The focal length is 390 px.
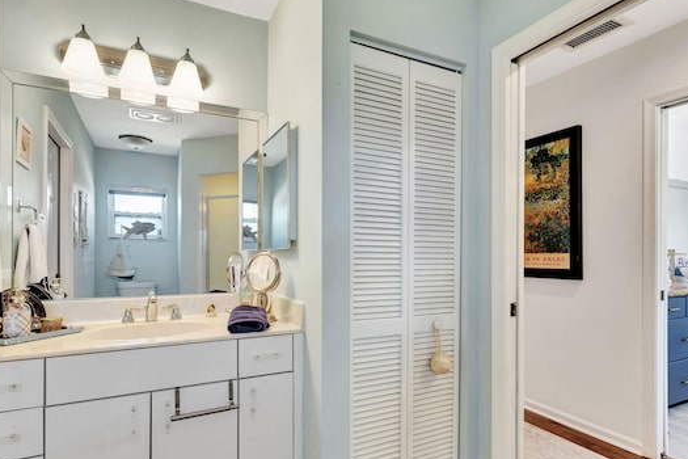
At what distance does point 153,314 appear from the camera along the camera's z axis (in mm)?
1916

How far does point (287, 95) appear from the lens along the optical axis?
6.46ft

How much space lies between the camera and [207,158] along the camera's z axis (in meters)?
2.19

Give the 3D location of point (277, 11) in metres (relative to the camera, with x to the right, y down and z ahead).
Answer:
(-0.37, -1.19, 2.16)

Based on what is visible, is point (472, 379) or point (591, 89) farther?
point (591, 89)

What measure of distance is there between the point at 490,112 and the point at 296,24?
102 centimetres

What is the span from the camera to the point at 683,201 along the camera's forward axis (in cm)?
446

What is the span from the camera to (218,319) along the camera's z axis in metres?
2.00

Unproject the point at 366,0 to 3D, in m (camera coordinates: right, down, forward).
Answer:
(0.10, -0.99, 1.71)

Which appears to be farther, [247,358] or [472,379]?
[472,379]

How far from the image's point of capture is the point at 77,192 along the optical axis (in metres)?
1.92

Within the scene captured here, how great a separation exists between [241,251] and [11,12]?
1.51m

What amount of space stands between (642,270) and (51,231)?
10.8 ft

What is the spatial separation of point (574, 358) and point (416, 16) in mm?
2491

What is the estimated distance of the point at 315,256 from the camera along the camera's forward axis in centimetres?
162

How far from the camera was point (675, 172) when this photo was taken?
4.41m

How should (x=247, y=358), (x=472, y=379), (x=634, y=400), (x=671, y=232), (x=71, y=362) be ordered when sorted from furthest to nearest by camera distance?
(x=671, y=232), (x=634, y=400), (x=472, y=379), (x=247, y=358), (x=71, y=362)

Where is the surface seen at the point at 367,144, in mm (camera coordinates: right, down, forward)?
(103, -370, 1720)

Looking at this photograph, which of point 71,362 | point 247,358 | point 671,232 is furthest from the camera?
point 671,232

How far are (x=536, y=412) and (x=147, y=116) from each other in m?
3.35

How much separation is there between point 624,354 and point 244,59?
9.73 ft

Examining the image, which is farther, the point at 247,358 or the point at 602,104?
the point at 602,104

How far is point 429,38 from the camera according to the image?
6.10 ft
